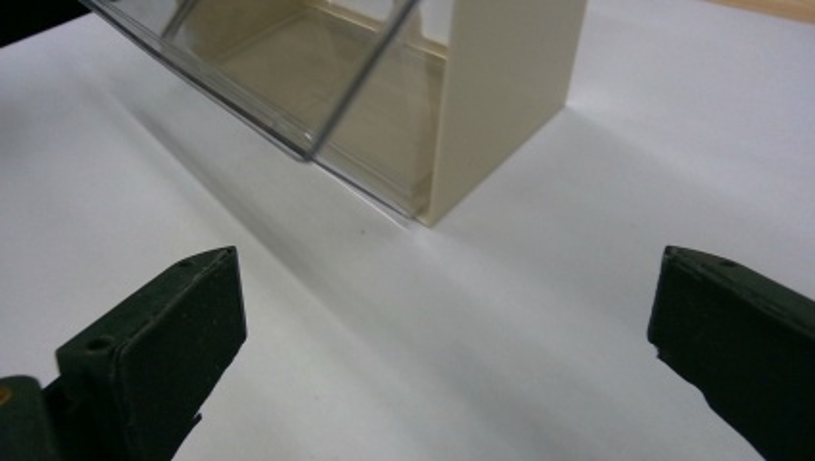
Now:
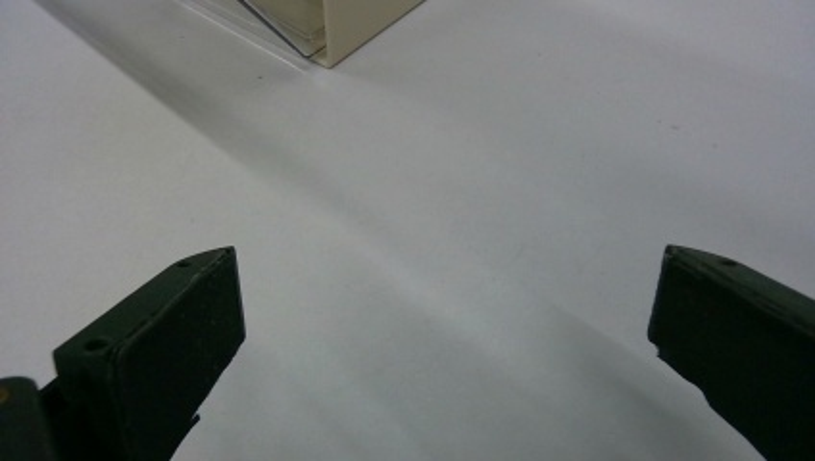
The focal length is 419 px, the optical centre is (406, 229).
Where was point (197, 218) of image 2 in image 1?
[320, 394]
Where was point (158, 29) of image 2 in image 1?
[259, 166]
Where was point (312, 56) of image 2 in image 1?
[414, 217]
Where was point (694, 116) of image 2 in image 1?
hidden
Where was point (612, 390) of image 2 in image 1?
out of view
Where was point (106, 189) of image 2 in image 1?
hidden
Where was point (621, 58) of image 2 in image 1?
[714, 234]
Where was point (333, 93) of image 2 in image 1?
[435, 256]
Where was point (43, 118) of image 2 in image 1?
[162, 262]
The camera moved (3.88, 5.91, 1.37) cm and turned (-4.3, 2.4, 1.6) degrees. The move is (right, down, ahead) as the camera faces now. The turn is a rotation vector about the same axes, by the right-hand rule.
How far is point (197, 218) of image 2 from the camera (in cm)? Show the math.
Same point in image 1: (320, 394)
Lens distortion: small
Corrected for the turn = (320, 394) rotated by (4.3, -2.4, -1.6) degrees = (308, 362)
Parallax in y = 362 - 218 = 144 px
Pixels from centre = 362 - 229 = 133 px
Depth = (focal length · move down - pixels from centre · move ahead) / parallax = (419 · 5.91 - 133 · 1.37) / 144 = (2476.29 - 182.21) / 144 = 2294.08 / 144 = 15.9 cm
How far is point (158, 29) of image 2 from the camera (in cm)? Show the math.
Same point in image 1: (259, 166)
Lens distortion: small
Corrected for the turn = (259, 166) rotated by (4.3, -2.4, -1.6) degrees = (235, 137)
Parallax in y = 137 - 29 = 108 px
Pixels from centre = 137 - 229 = -92 px
Depth = (focal length · move down - pixels from centre · move ahead) / parallax = (419 · 5.91 - (-92) · 1.37) / 108 = (2476.29 - (-126.04)) / 108 = 2602.33 / 108 = 24.1 cm
